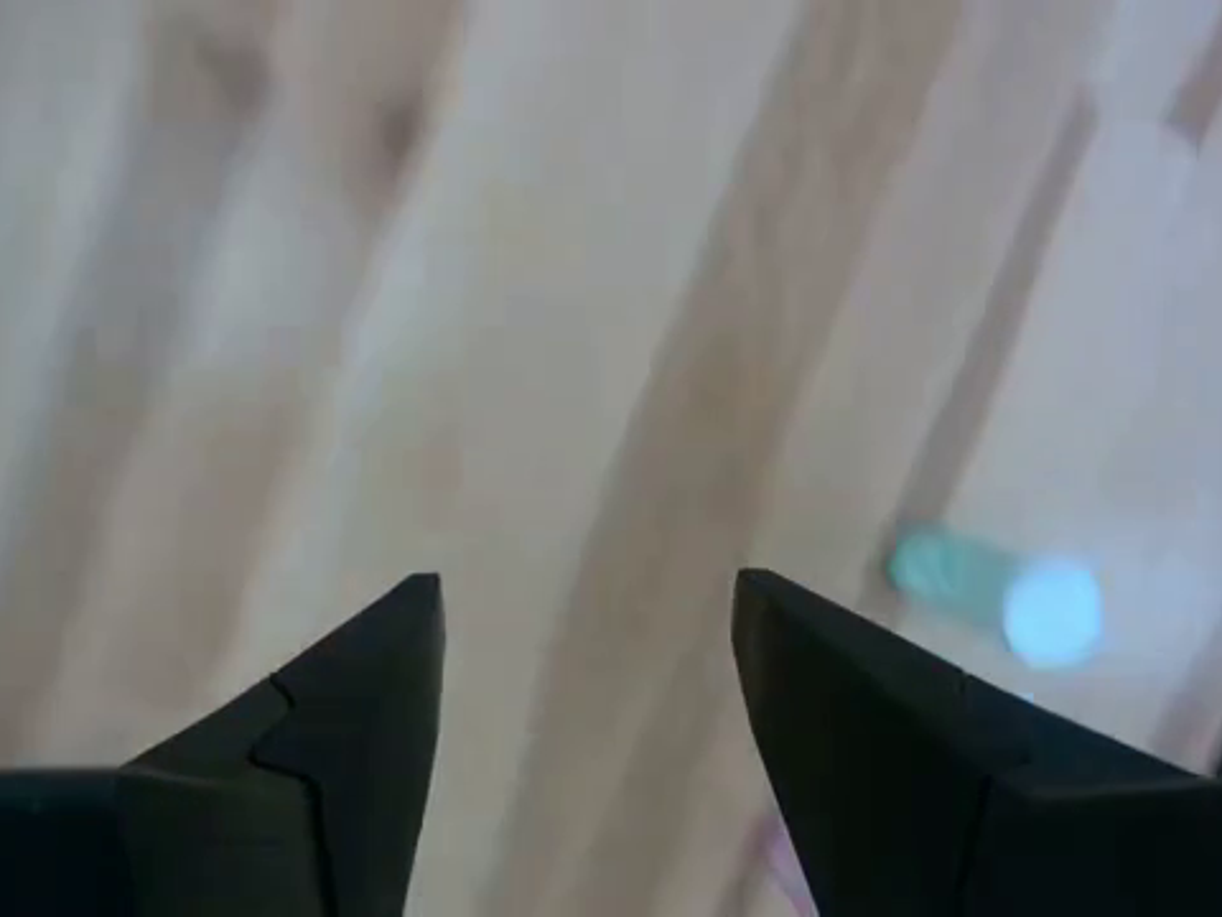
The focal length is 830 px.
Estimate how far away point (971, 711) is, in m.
0.067
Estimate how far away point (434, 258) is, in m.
0.244
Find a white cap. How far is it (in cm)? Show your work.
Position in the image: (1050, 602)
Endpoints: (1052, 559), (1052, 668)
Size in the image = 668 − 559 = 109 px
Physical size ≈ 2.7 cm
Depth = focal length × physical size / size in the image = 830 × 2.7 / 109 = 20.6 cm
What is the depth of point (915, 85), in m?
0.251
